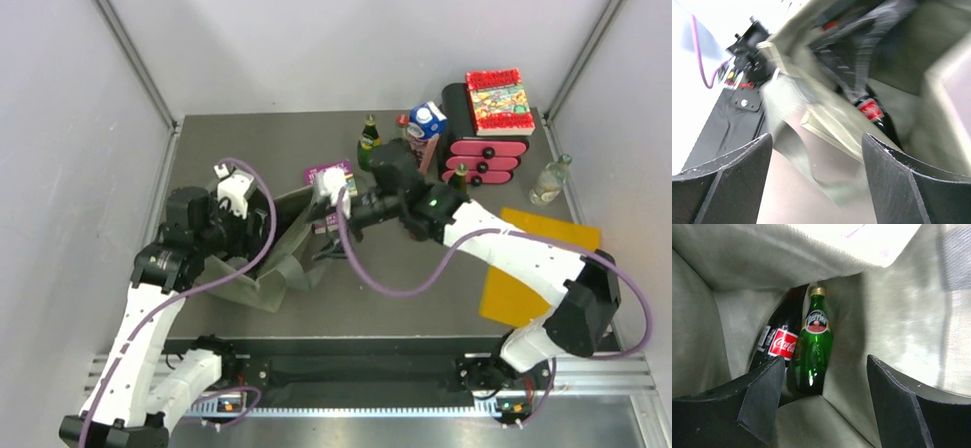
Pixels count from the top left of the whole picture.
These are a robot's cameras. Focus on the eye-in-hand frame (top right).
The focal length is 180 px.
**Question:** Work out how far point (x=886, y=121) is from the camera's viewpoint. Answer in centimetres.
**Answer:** 40 centimetres

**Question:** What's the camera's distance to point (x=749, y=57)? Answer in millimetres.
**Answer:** 345 millimetres

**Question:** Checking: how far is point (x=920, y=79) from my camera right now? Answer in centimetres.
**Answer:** 38 centimetres

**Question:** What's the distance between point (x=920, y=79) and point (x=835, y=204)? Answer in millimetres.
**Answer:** 313 millimetres

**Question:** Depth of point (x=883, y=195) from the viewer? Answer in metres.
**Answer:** 0.10 metres

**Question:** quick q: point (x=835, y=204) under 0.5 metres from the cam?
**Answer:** Yes

